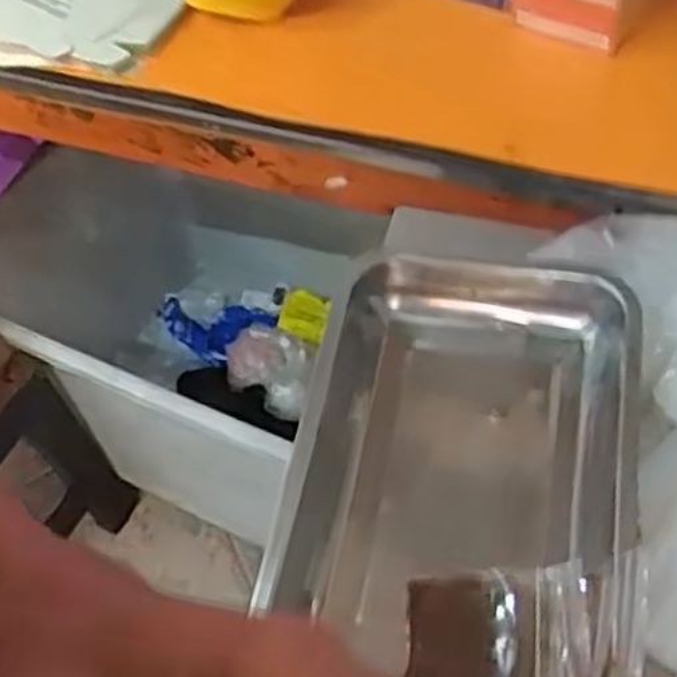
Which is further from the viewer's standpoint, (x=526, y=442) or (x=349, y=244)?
(x=349, y=244)

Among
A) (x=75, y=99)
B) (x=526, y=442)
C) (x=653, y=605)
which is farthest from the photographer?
(x=75, y=99)

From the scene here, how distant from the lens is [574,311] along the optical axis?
0.64 m

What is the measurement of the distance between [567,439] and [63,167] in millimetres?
1279

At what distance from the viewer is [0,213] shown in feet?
5.53

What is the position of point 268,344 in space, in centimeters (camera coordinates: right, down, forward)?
(-10.3, 0.8, 138.6)

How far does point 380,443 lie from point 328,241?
932 mm

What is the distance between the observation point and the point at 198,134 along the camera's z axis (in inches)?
34.28

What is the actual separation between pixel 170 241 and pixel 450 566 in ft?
3.92

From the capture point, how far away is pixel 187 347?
1559 mm

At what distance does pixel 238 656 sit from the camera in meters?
0.18

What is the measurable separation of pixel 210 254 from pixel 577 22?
3.064ft

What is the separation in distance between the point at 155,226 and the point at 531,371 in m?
1.15

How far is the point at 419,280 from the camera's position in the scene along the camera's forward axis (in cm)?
65.2

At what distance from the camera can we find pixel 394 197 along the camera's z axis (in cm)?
82.5

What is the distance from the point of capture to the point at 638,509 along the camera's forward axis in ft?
1.79

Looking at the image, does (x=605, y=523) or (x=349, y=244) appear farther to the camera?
(x=349, y=244)

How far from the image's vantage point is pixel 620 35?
2.808 feet

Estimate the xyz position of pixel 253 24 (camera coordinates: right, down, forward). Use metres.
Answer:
(-0.085, -0.315, 0.921)

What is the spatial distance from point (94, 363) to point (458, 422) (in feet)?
2.00

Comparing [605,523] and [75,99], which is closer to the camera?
[605,523]

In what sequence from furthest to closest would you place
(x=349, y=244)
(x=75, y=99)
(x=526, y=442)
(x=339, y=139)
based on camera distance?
(x=349, y=244) → (x=75, y=99) → (x=339, y=139) → (x=526, y=442)

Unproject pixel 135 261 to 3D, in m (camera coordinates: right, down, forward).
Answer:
(-0.362, -0.140, 1.689)
